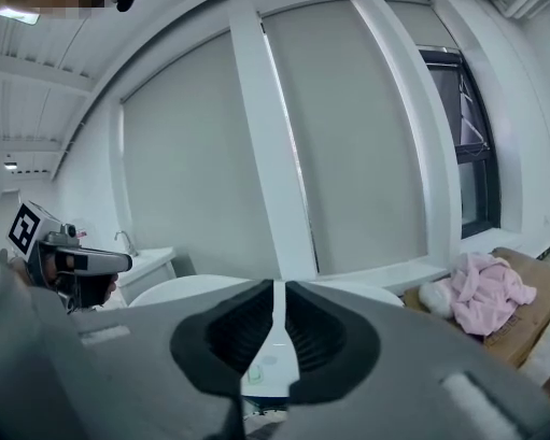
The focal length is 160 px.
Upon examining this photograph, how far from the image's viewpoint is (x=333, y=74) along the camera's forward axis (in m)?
0.815

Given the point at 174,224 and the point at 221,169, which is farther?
the point at 174,224

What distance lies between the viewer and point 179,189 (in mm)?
1253

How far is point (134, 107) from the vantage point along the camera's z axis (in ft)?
4.038

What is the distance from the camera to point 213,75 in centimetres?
97.4

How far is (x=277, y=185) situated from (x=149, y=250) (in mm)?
1355

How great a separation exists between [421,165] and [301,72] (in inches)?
40.86

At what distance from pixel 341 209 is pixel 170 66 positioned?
2.077m

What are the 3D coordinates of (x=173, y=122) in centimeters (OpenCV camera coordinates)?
(-89.9, -83.9, 114.0)

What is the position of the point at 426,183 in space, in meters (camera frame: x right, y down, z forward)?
(1.008, -0.213, 0.829)

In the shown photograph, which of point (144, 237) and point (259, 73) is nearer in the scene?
point (259, 73)

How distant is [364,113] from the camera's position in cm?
84.2

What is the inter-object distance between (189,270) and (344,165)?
1550 millimetres

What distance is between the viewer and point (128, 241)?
1253 millimetres

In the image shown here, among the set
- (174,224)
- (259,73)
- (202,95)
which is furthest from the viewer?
(174,224)

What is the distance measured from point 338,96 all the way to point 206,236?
4.678 ft

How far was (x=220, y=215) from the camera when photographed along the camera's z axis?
120.3 cm

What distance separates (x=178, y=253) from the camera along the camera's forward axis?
139.9cm

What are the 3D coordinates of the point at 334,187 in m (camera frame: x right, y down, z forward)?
(0.382, -0.203, 0.997)

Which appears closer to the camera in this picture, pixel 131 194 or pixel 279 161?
pixel 279 161

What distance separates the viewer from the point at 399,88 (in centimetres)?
72.8

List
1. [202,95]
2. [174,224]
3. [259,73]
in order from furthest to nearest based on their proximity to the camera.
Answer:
[174,224]
[202,95]
[259,73]

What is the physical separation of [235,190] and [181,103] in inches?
37.56
